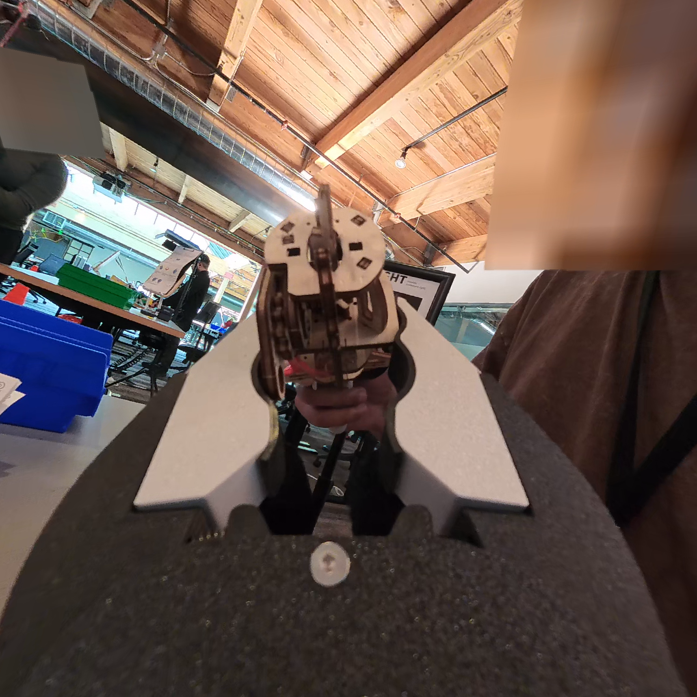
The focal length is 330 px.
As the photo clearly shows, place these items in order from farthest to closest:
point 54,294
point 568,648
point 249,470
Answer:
point 54,294, point 249,470, point 568,648

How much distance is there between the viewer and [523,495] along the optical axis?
0.07 metres

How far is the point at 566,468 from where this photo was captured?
71 millimetres

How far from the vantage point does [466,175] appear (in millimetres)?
3497

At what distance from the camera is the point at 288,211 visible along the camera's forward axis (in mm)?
4366

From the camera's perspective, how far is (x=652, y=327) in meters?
0.27

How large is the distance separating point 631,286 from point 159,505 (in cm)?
37.0

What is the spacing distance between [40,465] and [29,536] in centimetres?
10.5

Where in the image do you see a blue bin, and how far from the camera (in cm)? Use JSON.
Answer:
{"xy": [29, 360], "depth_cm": 33.3}

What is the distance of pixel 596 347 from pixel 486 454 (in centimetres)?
29.6

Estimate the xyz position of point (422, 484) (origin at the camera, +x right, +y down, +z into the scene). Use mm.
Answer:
(15, 28, 70)

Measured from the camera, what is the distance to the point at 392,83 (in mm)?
2704

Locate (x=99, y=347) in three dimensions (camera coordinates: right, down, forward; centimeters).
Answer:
(-41.4, -0.4, 52.4)

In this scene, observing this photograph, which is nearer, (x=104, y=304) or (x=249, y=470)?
(x=249, y=470)

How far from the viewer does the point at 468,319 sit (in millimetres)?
4860

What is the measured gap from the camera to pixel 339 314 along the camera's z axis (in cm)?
10.4

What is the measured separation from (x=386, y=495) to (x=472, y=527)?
81mm

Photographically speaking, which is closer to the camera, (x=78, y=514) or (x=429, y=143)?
(x=78, y=514)
